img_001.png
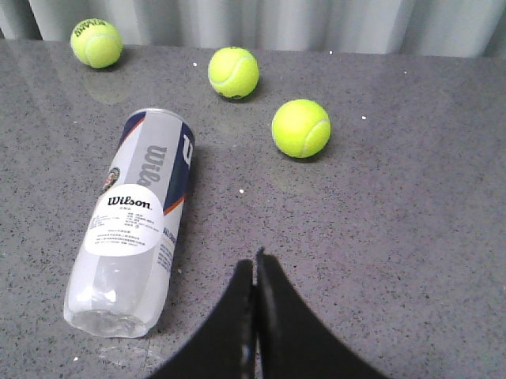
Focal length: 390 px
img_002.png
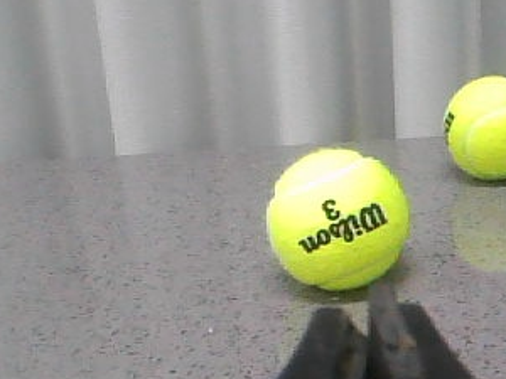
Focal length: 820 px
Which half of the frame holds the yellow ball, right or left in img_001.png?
Left.
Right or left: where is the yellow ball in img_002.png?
Right.
